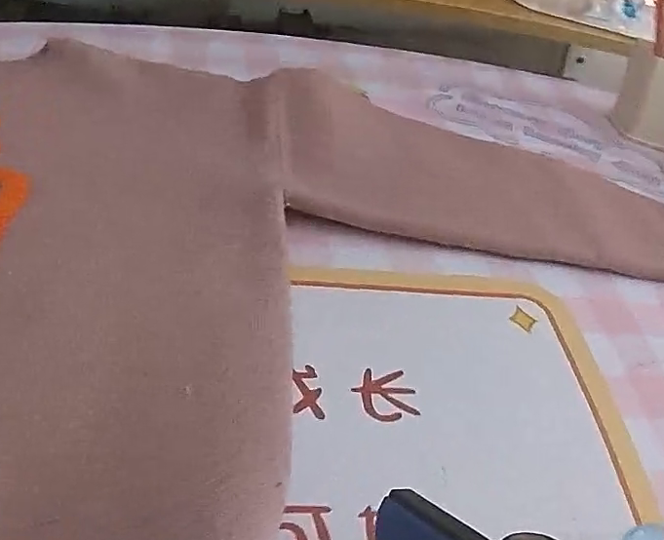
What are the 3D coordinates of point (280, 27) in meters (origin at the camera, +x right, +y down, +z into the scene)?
(-0.049, -0.274, 0.795)

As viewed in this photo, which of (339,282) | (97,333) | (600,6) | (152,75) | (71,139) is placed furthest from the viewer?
(600,6)

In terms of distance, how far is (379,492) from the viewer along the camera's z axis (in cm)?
23.7

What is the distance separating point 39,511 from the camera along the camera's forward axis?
0.638 feet

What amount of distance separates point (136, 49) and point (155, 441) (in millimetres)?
368

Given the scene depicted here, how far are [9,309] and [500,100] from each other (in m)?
0.404

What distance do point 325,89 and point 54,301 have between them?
0.235 metres

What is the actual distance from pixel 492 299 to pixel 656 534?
0.436ft

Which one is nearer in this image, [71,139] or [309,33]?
[71,139]

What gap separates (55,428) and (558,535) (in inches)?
6.96

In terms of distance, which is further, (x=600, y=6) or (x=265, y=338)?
(x=600, y=6)

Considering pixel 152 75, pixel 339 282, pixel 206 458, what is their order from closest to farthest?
pixel 206 458, pixel 339 282, pixel 152 75

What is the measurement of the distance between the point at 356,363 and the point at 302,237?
83 millimetres

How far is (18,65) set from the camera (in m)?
0.446

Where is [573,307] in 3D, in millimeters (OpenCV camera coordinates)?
(120, 16, 343)

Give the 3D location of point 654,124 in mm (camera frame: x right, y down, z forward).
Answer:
(259, -115, 528)

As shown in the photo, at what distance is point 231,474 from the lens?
218mm

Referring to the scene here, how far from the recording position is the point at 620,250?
0.383 meters

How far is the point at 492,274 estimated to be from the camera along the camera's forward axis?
351 mm

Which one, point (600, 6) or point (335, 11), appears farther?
point (335, 11)

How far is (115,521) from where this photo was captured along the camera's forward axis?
0.198 meters

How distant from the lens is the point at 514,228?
37.6 cm

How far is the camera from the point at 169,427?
9.02 inches
